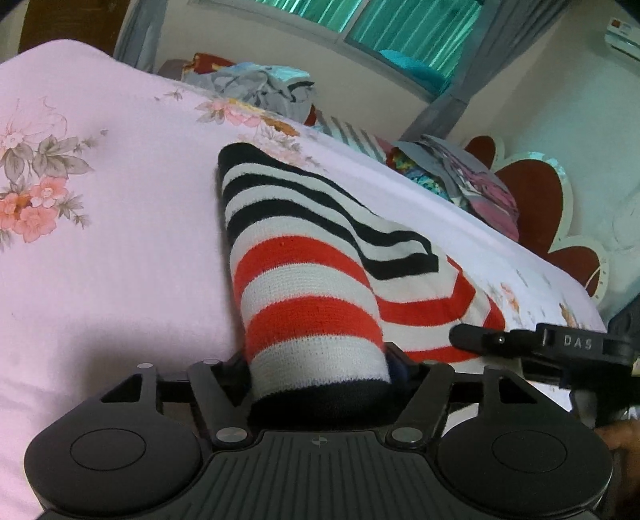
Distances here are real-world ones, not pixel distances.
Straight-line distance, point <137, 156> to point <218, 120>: thirteen centimetres.
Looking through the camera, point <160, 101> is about twenty-five centimetres away.
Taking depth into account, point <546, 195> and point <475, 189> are sixty-three centimetres apart.
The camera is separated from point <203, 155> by twenty-three centimetres.
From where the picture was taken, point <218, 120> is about twenty-eight centimetres away.
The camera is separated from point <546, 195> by one hundred twenty-six centimetres.
